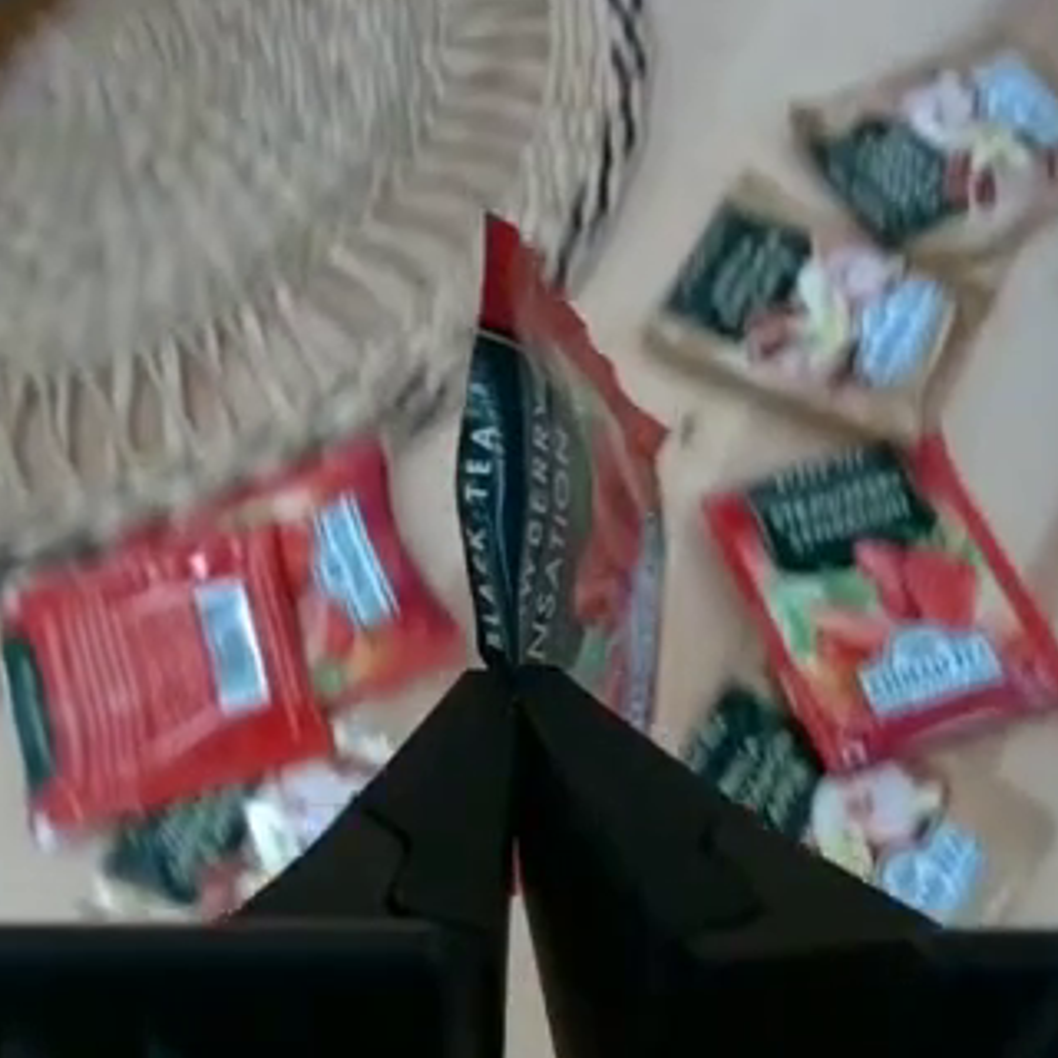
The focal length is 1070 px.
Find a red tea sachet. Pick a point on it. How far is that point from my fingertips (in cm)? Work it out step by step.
Where the fingertips would meet: at (518, 722), depth ≈ 11.0 cm
Red tea sachet: at (917, 656), depth ≈ 24.7 cm
Ahead = object depth − fingertip depth = 24.7 − 11.0 = 13.7 cm
Right of the fingertips ≈ 10.5 cm
Down from the fingertips ≈ 0.9 cm
Total distance = √(ahead² + right² + down²) = √(13.7² + 10.5² + 0.9²) = 17.3 cm
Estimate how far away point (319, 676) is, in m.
0.266
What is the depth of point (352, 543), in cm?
27.0
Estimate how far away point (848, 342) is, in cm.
28.0
